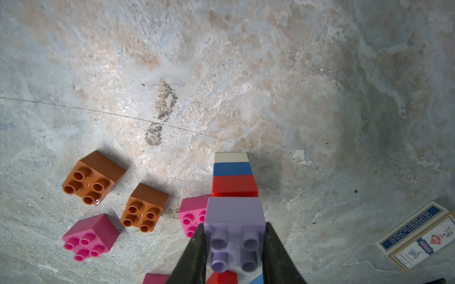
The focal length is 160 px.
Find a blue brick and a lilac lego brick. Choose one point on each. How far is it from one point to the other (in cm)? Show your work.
Blue brick: pixel (223, 169), depth ≈ 13.1 cm
Lilac lego brick: pixel (234, 225), depth ≈ 8.0 cm
Difference in the image plane ≈ 2.0 cm
Depth difference = 13.1 - 8.0 = 5.1 cm
Total distance = √(difference in the image plane² + depth difference²) = √(2.0² + 5.1²) = 5.5 cm
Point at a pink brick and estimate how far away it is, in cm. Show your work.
Position in the image: (92, 236)
Opposite edges: (78, 221), (100, 254)
Span in pixels = √((100 - 78)² + (254 - 221)²) = 40 px
True span ≈ 4.0 cm
Distance from the camera = focal length × true span / span in pixels = 160 × 4.0 / 40 = 16.0 cm
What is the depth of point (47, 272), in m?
0.193
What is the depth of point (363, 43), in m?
0.132
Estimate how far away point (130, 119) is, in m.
0.139
